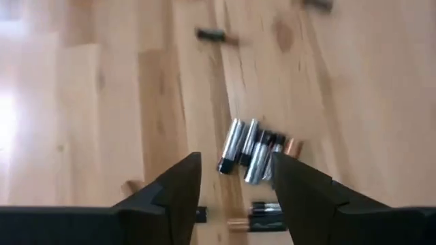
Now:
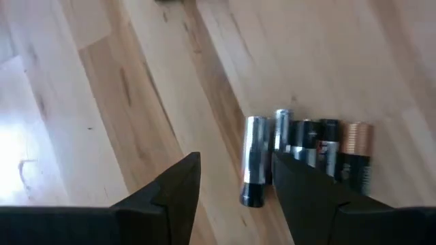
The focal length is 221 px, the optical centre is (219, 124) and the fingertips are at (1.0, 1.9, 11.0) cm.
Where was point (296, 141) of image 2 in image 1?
[258, 139]
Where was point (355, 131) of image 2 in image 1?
[292, 142]
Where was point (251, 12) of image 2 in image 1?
[251, 59]
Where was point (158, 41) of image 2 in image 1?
[191, 63]
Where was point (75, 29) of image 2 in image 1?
[140, 38]
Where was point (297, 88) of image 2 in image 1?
[266, 109]
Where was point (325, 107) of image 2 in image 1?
[279, 125]
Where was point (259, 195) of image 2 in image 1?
[229, 167]
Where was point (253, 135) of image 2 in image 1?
[234, 131]
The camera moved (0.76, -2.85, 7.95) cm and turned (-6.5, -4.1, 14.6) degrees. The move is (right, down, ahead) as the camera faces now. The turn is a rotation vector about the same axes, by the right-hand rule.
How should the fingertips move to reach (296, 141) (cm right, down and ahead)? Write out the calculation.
In image 1: (258, 139)
Lens distortion: small
With the camera's turn undone = (258, 139) rotated by (6.5, 4.1, -14.6) degrees = (274, 102)
Disparity in y = 102 − 141 = -39 px
Pixels from centre = 102 − 124 = -22 px
Depth = (focal length × move down − pixels from centre × move ahead) ÷ disparity = (221 × (-2.85) − (-22) × 7.95) ÷ (-39) = (-629.85 − (-174.9)) ÷ (-39) = -454.95 ÷ (-39) = 11.7 cm
Right of the camera = (x − centre x) × depth ÷ focal length = (296 − 219) × 11.7 ÷ 221 = 4.1 cm
Down from the camera = (y − centre y) × depth ÷ focal length = (141 − 124) × 11.7 ÷ 221 = 0.9 cm
From the fingertips = (right, down, depth) − fingertips = (4.1, 0.9, 11.7) − (1.0, 1.9, 11.0) = (3.1, -1.0, 0.7) cm
Between the fingers? maybe
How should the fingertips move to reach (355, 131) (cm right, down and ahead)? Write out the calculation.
In image 1: (292, 142)
Lens distortion: small
With the camera's turn undone = (292, 142) rotated by (6.5, 4.1, -14.6) degrees = (309, 96)
Disparity in x = 309 − 355 = -46 px
Pixels from centre = 309 − 219 = 90 px
Depth = (focal length × move right − pixels from centre × move ahead) ÷ disparity = (221 × 0.76 − 90 × 7.95) ÷ (-46) = (167.96 − 715.5) ÷ (-46) = -547.54 ÷ (-46) = 11.9 cm
Right of the camera = (x − centre x) × depth ÷ focal length = (355 − 219) × 11.9 ÷ 221 = 7.3 cm
Down from the camera = (y − centre y) × depth ÷ focal length = (131 − 124) × 11.9 ÷ 221 = 0.4 cm
From the fingertips = (right, down, depth) − fingertips = (7.3, 0.4, 11.9) − (1.0, 1.9, 11.0) = (6.3, -1.5, 0.9) cm
Between the fingers? no
